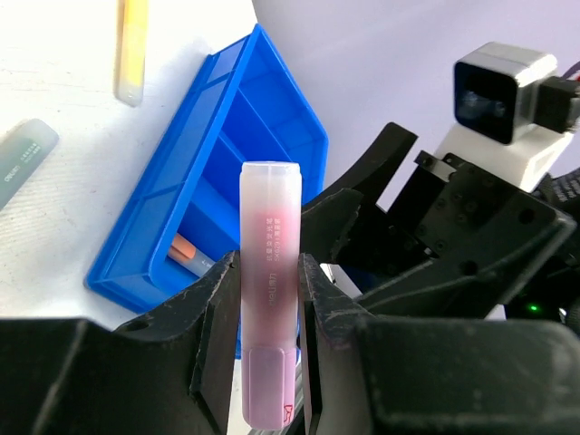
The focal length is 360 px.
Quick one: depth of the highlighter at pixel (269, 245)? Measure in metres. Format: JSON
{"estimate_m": 0.13}
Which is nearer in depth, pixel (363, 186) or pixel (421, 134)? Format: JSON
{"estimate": "pixel (363, 186)"}
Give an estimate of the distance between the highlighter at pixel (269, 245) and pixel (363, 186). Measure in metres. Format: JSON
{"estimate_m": 0.10}
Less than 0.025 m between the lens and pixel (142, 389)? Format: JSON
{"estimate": false}
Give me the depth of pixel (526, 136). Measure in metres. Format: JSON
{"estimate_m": 0.18}
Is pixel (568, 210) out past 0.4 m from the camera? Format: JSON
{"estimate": false}
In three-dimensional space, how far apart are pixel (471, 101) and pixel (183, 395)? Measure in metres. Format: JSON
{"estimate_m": 0.20}
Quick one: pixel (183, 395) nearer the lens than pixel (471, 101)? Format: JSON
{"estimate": true}
